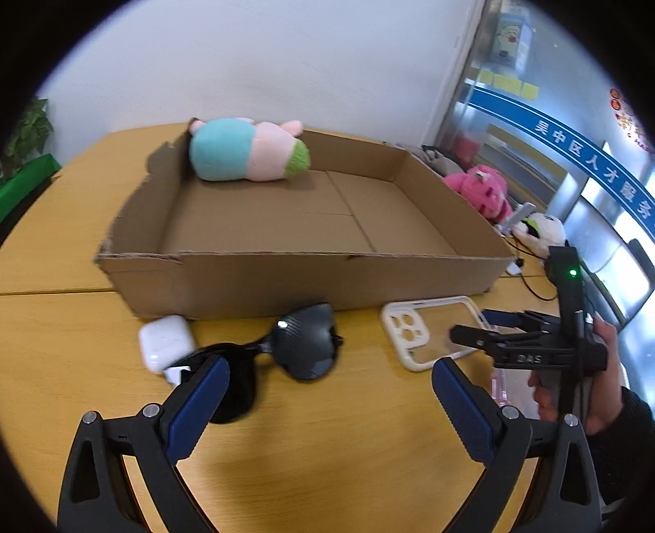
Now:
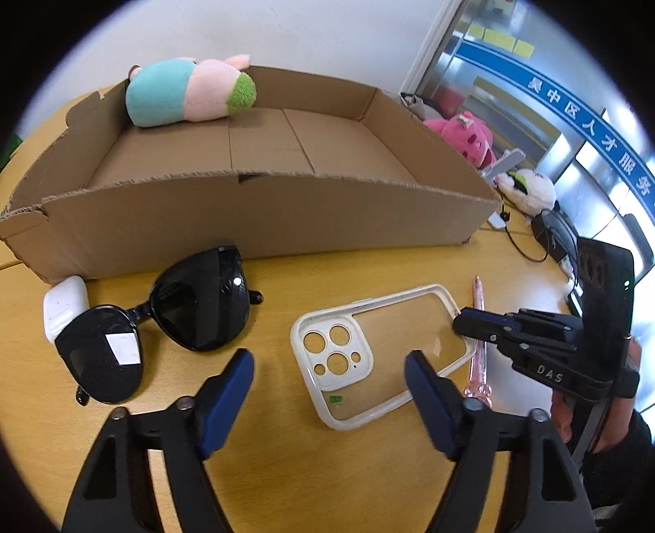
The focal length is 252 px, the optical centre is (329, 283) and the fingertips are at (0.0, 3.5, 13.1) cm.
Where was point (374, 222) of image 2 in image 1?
[423, 283]
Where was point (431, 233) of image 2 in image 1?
[461, 287]
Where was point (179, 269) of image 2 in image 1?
[288, 319]
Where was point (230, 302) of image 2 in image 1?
[327, 345]
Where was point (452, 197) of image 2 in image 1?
[479, 261]
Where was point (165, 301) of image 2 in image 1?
[280, 344]
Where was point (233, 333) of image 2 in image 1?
[328, 366]
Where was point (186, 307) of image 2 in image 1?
[297, 348]
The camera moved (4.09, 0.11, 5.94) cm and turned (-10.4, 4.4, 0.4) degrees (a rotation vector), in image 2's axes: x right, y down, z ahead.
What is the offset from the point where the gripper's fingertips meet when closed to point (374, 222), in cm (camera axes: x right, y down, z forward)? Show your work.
Same point in image 1: (423, 283)
Lens distortion: too large to triangulate
Depth by eye ≈ 18.0 cm
Right of the camera ≈ 3.3 cm
Down from the camera ≈ -4.5 cm
Offset = (right, down, depth) - fingertips = (3.3, -4.5, 18.0) - (0.0, 3.5, 13.1) = (3.3, -8.0, 4.9) cm
Between the fingers? no
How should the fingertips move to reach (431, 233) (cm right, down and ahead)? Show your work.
Same point in image 1: (461, 287)
Lens distortion: too large to triangulate
Depth by eye ≈ 22.8 cm
Right of the camera ≈ 9.9 cm
Down from the camera ≈ -4.8 cm
Offset = (right, down, depth) - fingertips = (9.9, -4.8, 22.8) - (0.0, 3.5, 13.1) = (9.9, -8.3, 9.7) cm
Between the fingers? no
